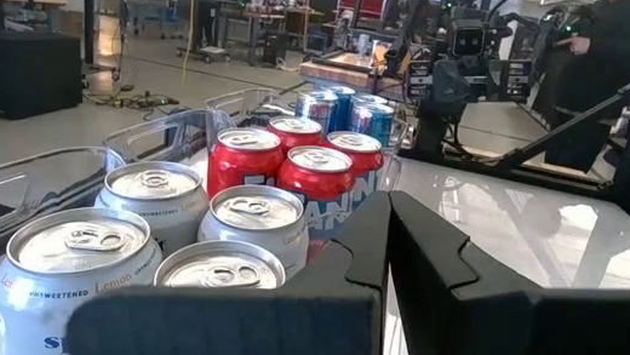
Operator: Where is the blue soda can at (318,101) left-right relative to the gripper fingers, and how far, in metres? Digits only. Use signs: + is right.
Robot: -0.061
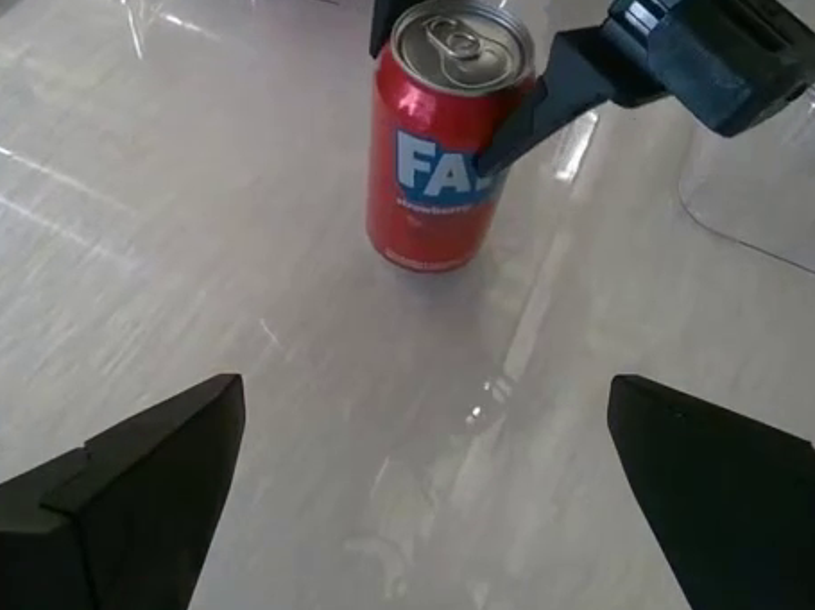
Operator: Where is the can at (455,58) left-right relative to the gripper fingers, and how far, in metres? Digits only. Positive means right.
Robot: 0.016
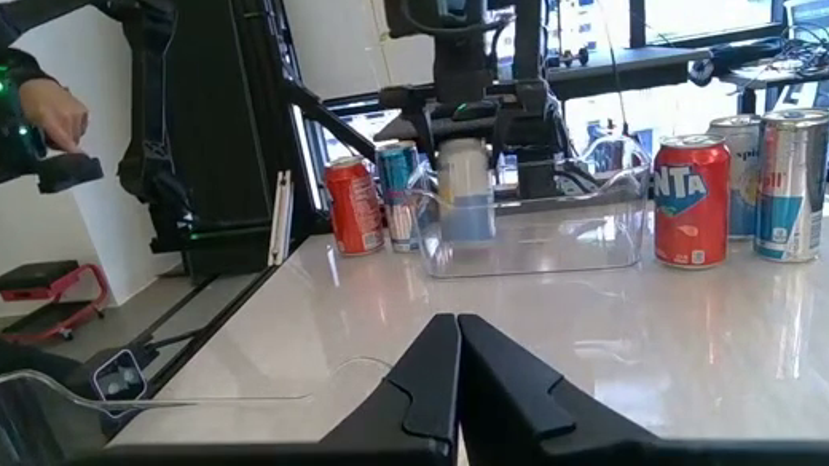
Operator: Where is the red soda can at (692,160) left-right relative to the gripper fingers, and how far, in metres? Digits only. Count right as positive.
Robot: 0.242
